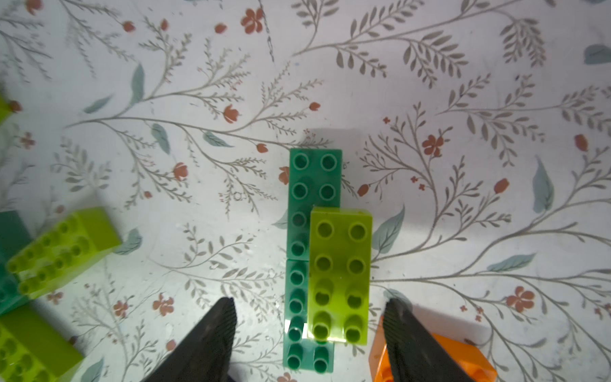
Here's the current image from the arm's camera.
Which is at less depth: pixel (415, 329) or pixel (431, 167)?
Pixel (415, 329)

In three-dimensional space, how far apart are pixel (477, 121) and pixel (126, 273)?
10.6 inches

Let me know the depth of pixel (192, 54).
6.3 inches

Depth estimate for pixel (479, 334), please.
5.9 inches

Where along the depth axis is pixel (126, 273), counting from the camera?
7.1 inches

Tell me the distance from the viewpoint to pixel (226, 10).
6.1 inches

What's the depth to pixel (477, 121)?
5.5 inches

